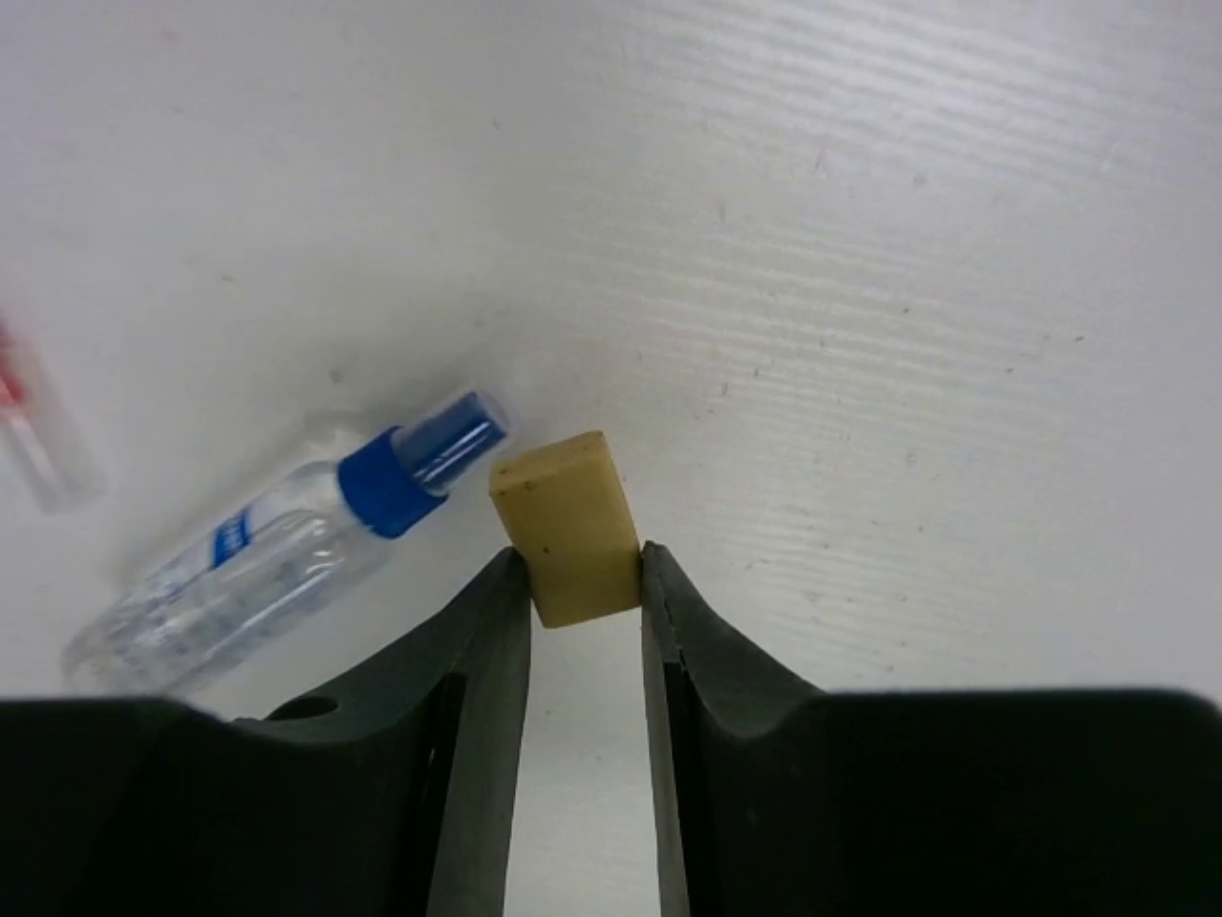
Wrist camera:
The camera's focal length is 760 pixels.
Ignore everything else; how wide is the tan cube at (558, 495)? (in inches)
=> Approximately 0.8 inches
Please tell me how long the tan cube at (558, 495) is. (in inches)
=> Approximately 1.3 inches
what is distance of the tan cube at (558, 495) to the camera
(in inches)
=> Approximately 5.3 inches
